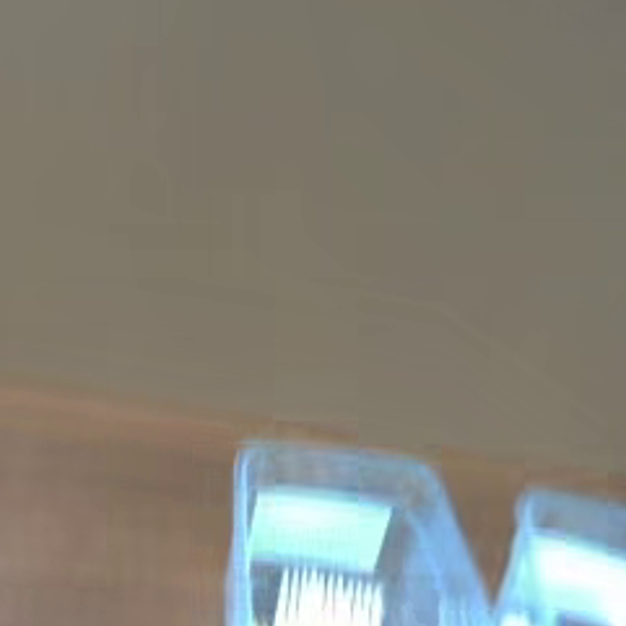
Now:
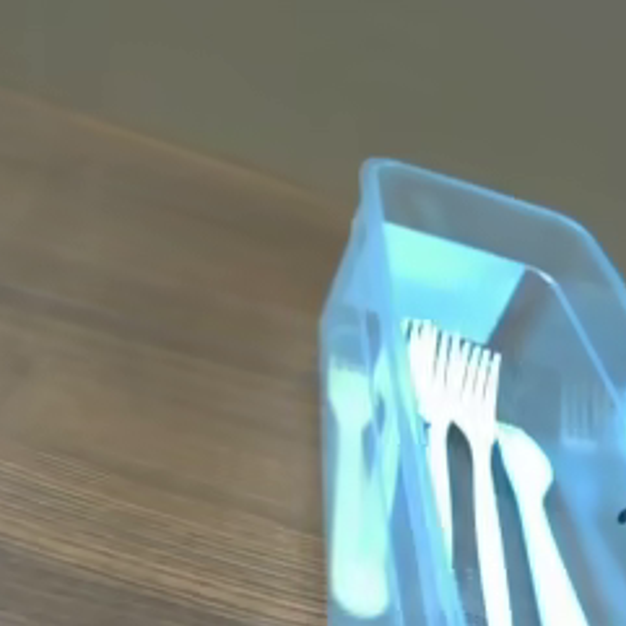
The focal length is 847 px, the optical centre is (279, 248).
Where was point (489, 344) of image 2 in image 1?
[374, 571]
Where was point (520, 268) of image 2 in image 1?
[388, 506]
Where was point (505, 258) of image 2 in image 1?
[372, 500]
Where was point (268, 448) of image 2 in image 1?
out of view
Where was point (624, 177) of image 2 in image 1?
[490, 366]
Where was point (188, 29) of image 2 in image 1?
[88, 304]
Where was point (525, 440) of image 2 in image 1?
out of view
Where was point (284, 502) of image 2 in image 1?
out of view
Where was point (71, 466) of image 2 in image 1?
out of view
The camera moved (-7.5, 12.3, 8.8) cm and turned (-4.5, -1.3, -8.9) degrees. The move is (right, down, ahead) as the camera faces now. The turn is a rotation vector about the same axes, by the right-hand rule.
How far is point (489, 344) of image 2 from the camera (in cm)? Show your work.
Same point in image 1: (374, 571)
Lens distortion: small
Corrected for the turn = (374, 571) rotated by (4.5, 1.3, 8.9) degrees = (346, 510)
Disparity in y = 510 − 344 = 166 px
Pixels from centre = 510 − 248 = 262 px
Depth = (focal length × move down − pixels from centre × move ahead) / disparity = (847 × 12.3 − 262 × 8.8) / 166 = (10418.1 − 2305.6) / 166 = 8112.5 / 166 = 48.9 cm
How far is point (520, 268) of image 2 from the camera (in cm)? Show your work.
Same point in image 1: (388, 506)
Lens distortion: small
Corrected for the turn = (388, 506) rotated by (4.5, 1.3, 8.9) degrees = (370, 451)
Disparity in y = 451 − 268 = 183 px
Pixels from centre = 451 − 248 = 203 px
Depth = (focal length × move down − pixels from centre × move ahead) / disparity = (847 × 12.3 − 203 × 8.8) / 183 = (10418.1 − 1786.4) / 183 = 8631.7 / 183 = 47.2 cm
